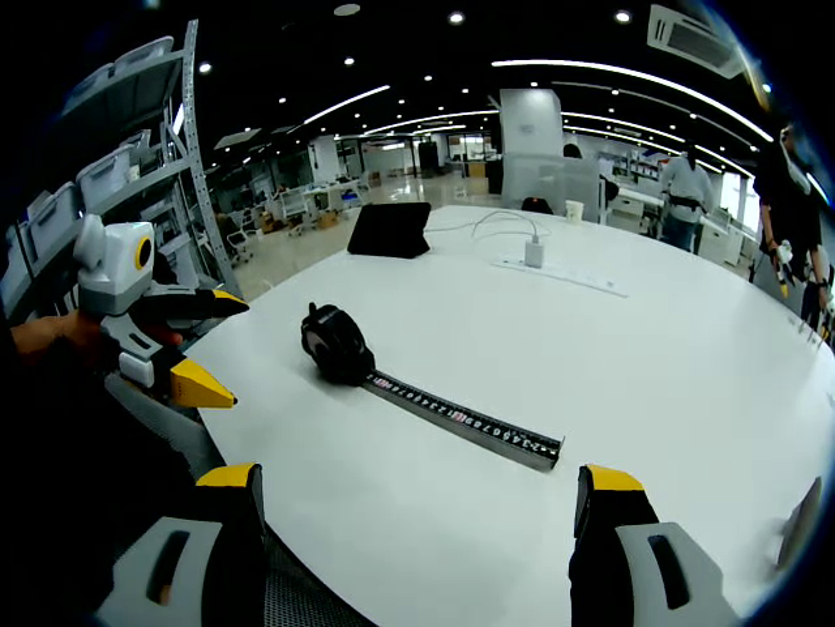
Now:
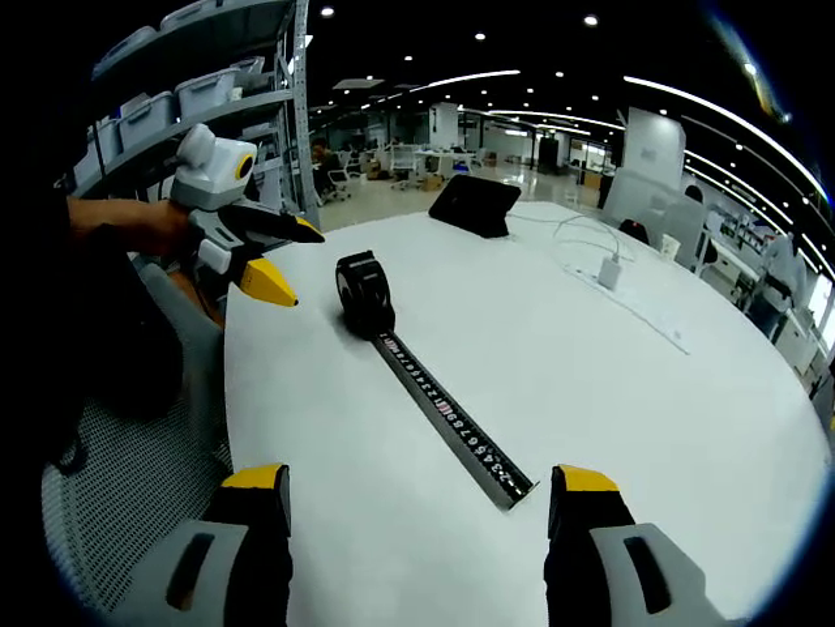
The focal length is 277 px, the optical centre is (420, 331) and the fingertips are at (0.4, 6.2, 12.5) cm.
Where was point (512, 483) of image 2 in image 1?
[544, 449]
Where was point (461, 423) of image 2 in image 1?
[479, 423]
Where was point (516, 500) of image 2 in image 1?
[555, 459]
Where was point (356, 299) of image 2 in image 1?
[335, 351]
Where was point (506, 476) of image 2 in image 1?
[537, 445]
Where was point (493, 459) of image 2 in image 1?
[520, 438]
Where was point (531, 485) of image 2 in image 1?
[559, 442]
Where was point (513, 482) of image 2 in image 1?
[546, 447]
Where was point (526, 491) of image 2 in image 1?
[558, 449]
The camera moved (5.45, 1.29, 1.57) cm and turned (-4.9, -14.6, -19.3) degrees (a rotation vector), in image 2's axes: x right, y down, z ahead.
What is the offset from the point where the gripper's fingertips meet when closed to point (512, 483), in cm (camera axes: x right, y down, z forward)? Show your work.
In image 1: (544, 449)
Lens distortion: noticeable, but triangulation still works here
Without the rotation = (544, 449) rotated by (4.9, 14.6, 19.3) degrees = (582, 486)
Disparity in x = 582 - 512 = 70 px
Pixels from centre = 582 - 420 = 162 px
Depth = (focal length · move right - pixels from centre · move ahead) / disparity = (277 · 5.45 - 162 · 1.57) / 70 = (1509.65 - 254.34) / 70 = 1255.31 / 70 = 17.9 cm
Right of the camera ≈ 7.0 cm
Down from the camera ≈ 11.5 cm
From the fingertips = (right, down, depth) - fingertips = (7.0, 11.5, 17.9) - (0.4, 6.2, 12.5) = (6.6, 5.3, 5.4) cm
Is that point where the fingertips would close? no
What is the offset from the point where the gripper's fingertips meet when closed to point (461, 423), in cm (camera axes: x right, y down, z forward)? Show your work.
In image 1: (479, 423)
Lens distortion: small
Without the rotation = (479, 423) rotated by (4.9, 14.6, 19.3) degrees = (522, 431)
Disparity in x = 522 - 461 = 61 px
Pixels from centre = 522 - 420 = 102 px
Depth = (focal length · move right - pixels from centre · move ahead) / disparity = (277 · 5.45 - 102 · 1.57) / 61 = (1509.65 - 160.14) / 61 = 1349.51 / 61 = 22.1 cm
Right of the camera ≈ 3.4 cm
Down from the camera ≈ 7.7 cm
From the fingertips = (right, down, depth) - fingertips = (3.4, 7.7, 22.1) - (0.4, 6.2, 12.5) = (3.0, 1.5, 9.6) cm
Is that point where the fingertips would close? no
